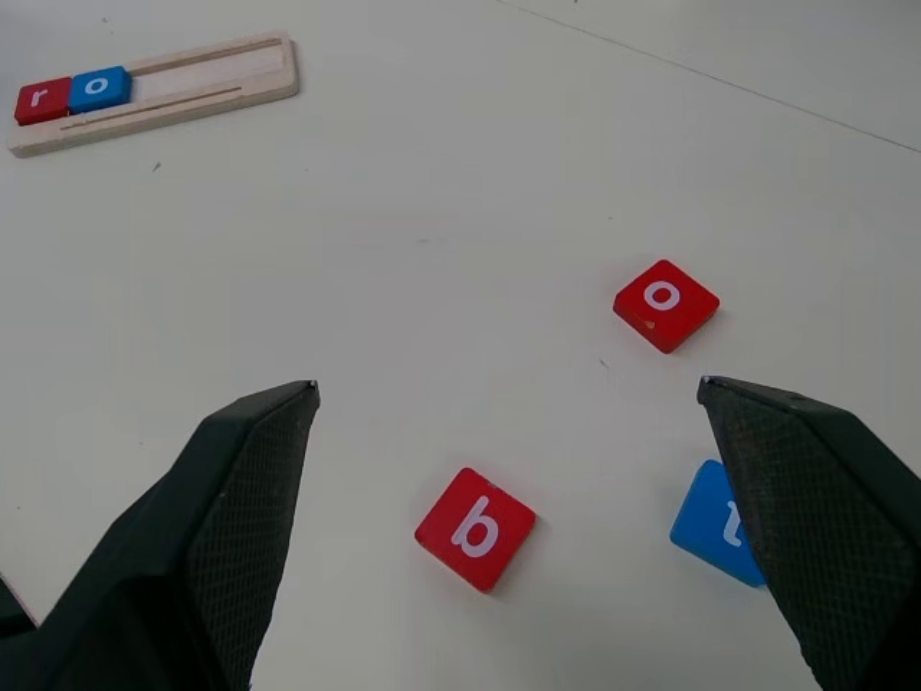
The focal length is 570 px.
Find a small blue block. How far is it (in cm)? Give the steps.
Pixel: (97, 89)
Opposite edges: (70, 96), (130, 82)
Span in pixels = sqrt((130 - 70)^2 + (96 - 82)^2) = 62 px
Physical span: about 3.5 cm
Distance = focal length * physical span / span in pixels = 570 * 3.5 / 62 = 32.2 cm
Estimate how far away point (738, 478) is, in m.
0.093
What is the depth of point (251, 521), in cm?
7.2
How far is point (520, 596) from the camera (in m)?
0.179
